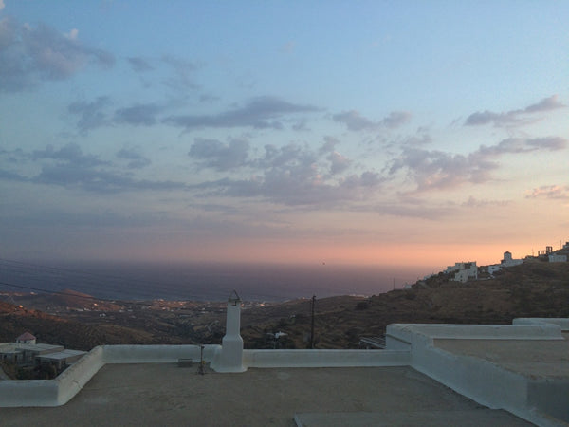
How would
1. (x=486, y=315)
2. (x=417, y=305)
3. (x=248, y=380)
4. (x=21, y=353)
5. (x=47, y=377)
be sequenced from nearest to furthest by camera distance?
1. (x=248, y=380)
2. (x=47, y=377)
3. (x=21, y=353)
4. (x=486, y=315)
5. (x=417, y=305)

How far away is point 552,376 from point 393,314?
27.6 metres

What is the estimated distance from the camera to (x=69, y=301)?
77.6 metres

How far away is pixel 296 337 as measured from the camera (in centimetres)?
2330

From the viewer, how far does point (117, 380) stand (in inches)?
255

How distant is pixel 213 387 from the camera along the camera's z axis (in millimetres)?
6172

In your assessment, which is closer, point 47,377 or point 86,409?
point 86,409

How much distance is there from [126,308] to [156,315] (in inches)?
600

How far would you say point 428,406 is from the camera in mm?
5652

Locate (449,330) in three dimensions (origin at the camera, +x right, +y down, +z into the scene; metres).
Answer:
(3.57, 2.53, 9.00)

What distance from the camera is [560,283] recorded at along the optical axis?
1342 inches

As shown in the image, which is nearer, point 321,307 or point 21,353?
point 21,353

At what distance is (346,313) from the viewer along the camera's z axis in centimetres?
3359

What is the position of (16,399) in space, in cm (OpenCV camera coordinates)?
(-336, 234, 524)

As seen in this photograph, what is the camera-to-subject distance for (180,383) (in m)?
6.32

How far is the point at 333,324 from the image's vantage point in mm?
29188

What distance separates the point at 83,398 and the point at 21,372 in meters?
14.6

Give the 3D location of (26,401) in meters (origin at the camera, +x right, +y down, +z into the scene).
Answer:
(-3.25, 2.36, 5.24)

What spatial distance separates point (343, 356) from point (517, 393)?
3.33 m

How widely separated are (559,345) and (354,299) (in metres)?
47.5

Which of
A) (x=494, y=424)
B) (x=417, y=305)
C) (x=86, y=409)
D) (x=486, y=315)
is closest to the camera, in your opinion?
(x=494, y=424)

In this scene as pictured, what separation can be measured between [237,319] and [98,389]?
7.77 feet

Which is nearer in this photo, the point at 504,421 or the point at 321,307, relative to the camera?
the point at 504,421
